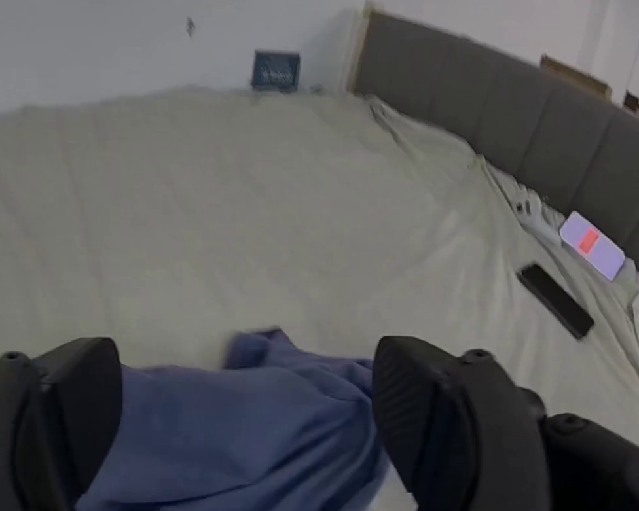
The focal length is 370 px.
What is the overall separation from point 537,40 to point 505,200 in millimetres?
2418

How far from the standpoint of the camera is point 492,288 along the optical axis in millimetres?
508

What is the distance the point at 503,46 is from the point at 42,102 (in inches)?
93.49

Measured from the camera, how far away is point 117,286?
0.33 m

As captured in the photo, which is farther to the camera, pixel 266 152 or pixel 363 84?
pixel 363 84

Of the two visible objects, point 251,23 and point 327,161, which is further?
point 251,23

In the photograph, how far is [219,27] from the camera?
0.84m

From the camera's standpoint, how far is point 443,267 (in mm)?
509

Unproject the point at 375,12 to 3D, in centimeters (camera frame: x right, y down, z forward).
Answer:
(19.6, -70.2, 93.5)

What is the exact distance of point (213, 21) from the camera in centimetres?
81.5

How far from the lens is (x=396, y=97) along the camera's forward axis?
0.95 metres

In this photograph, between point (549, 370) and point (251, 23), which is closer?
point (549, 370)

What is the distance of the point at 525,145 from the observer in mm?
729

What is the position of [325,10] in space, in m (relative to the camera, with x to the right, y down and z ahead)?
(0.048, -0.770, 1.010)

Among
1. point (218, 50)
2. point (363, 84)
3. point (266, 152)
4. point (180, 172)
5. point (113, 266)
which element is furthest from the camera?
point (363, 84)

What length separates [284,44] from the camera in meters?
1.00

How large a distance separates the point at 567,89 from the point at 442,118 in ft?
1.06

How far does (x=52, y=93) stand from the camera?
65.9cm

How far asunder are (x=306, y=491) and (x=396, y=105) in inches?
37.18

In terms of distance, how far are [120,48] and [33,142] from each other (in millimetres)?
392

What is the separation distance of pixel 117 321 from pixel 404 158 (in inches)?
25.18

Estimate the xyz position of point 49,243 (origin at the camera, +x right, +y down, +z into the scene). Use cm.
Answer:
(-29.4, -0.1, 33.7)

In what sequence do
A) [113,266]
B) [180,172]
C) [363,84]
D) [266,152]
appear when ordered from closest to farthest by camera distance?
1. [113,266]
2. [180,172]
3. [266,152]
4. [363,84]
